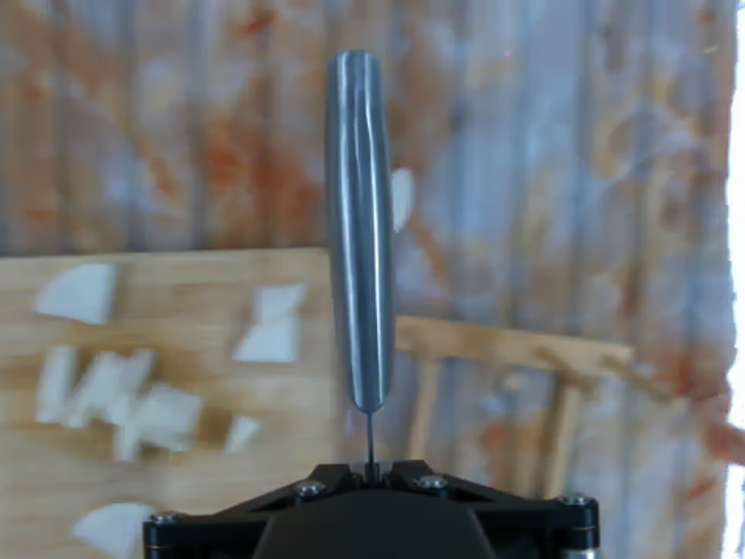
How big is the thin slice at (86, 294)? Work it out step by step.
Physical size: about 4.3 cm
Edges: (38, 294), (114, 294)
Apparent size = 114 - 38 = 76 px
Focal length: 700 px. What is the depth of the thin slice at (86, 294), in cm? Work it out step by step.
Depth = focal length * physical size / apparent size = 700 * 4.3 / 76 = 39.6 cm
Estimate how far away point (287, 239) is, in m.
0.44
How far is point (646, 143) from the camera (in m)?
0.45
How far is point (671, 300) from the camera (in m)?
0.47
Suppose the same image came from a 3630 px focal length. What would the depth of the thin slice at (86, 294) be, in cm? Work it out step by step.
Depth = focal length * physical size / apparent size = 3630 * 4.3 / 76 = 205.4 cm
